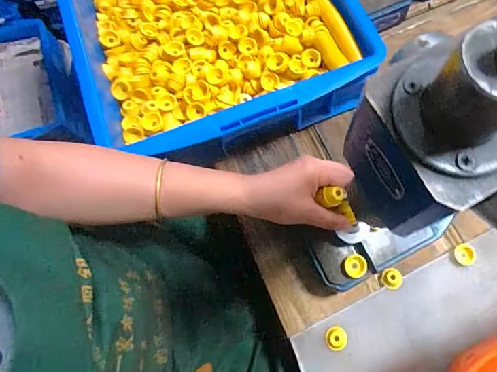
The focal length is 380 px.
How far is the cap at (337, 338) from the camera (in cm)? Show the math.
Endpoints: (336, 325), (336, 351)
True span ≈ 3.1 cm
Span in pixels = 351 - 325 = 26 px
Depth = focal length * true span / span in pixels = 380 * 3.1 / 26 = 45.3 cm
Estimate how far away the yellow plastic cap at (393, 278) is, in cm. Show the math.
Endpoints: (380, 278), (403, 278)
True span ≈ 2.9 cm
Span in pixels = 403 - 380 = 23 px
Depth = focal length * true span / span in pixels = 380 * 2.9 / 23 = 47.9 cm
